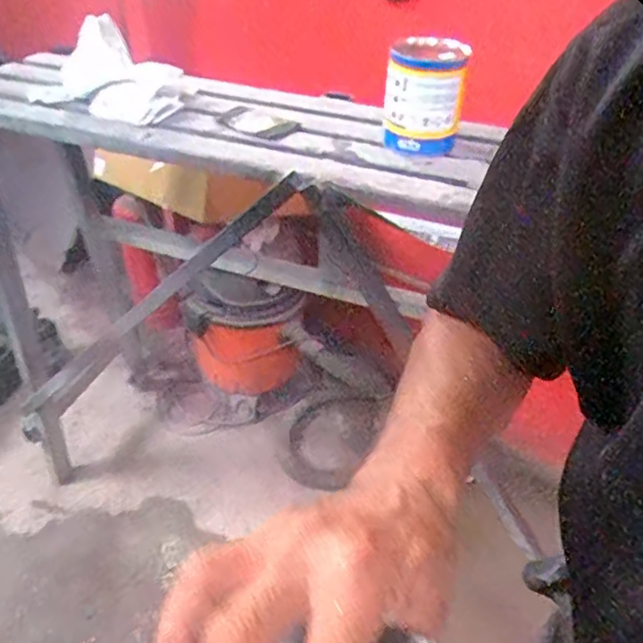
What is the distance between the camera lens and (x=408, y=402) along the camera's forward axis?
0.387 metres

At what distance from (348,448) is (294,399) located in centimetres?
19.3

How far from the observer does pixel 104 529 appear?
1417mm

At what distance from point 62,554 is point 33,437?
0.264 meters

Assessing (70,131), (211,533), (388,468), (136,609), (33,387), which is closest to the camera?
(388,468)

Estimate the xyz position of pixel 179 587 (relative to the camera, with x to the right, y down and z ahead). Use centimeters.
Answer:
(-5.7, 10.6, 24.9)

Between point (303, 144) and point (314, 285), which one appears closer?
point (303, 144)

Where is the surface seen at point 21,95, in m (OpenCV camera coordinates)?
(-0.473, -0.357, 0.987)

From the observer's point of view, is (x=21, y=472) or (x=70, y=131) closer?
(x=70, y=131)

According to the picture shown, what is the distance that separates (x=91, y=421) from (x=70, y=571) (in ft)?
1.335

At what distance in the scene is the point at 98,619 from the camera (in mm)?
1256

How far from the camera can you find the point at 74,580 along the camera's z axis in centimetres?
130.8

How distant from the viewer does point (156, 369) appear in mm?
1736

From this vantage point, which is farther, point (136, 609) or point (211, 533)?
point (211, 533)

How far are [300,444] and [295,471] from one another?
0.075 metres

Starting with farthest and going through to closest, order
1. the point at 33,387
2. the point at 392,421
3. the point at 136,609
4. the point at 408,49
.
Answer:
1. the point at 33,387
2. the point at 136,609
3. the point at 408,49
4. the point at 392,421

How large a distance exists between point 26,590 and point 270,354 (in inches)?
28.71

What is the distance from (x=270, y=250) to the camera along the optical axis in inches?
57.38

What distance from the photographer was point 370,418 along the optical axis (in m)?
1.652

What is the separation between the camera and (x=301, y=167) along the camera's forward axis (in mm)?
865

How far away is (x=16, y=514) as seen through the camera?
1.407 meters

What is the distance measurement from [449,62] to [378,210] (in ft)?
0.745

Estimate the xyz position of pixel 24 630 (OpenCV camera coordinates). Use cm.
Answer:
(-58.3, 60.7, 122.7)
